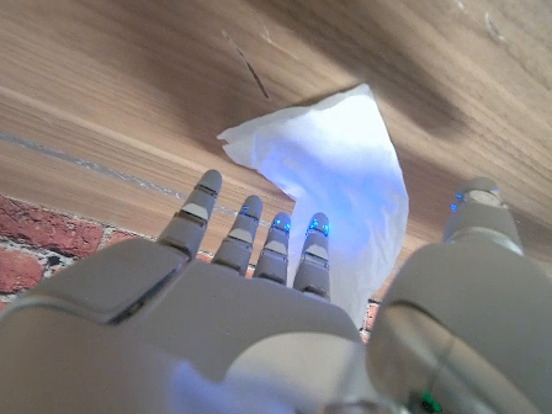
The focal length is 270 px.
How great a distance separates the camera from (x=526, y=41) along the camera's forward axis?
9.3 cm

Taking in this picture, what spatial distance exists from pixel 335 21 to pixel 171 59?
0.266ft

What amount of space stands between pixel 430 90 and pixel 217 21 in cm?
9.5

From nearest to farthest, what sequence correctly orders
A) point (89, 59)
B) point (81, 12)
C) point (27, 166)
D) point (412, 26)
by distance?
point (412, 26) → point (81, 12) → point (89, 59) → point (27, 166)

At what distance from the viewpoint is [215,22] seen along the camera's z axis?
0.116 m

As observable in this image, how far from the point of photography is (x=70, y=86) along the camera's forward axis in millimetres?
175

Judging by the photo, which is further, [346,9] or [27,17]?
[27,17]

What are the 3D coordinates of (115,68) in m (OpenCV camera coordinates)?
(-0.084, -0.068, 0.153)

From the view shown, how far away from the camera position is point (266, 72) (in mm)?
132

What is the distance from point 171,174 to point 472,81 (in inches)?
9.08

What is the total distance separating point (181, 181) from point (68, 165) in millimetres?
122

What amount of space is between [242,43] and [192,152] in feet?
0.350

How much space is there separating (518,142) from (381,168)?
6.8 centimetres

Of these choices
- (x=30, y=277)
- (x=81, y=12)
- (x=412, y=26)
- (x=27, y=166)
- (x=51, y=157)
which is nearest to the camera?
(x=412, y=26)

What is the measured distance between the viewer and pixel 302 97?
5.51 inches

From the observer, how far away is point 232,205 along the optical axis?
29.4cm

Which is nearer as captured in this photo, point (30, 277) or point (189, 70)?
point (189, 70)

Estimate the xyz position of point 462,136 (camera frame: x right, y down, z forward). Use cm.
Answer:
(9.8, -3.4, 13.7)

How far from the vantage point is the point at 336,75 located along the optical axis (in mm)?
124

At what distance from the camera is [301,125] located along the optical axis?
0.144 metres

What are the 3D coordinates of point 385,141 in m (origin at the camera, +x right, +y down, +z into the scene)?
(0.057, -0.031, 0.139)

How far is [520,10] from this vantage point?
8.6 cm

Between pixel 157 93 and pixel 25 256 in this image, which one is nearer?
pixel 157 93
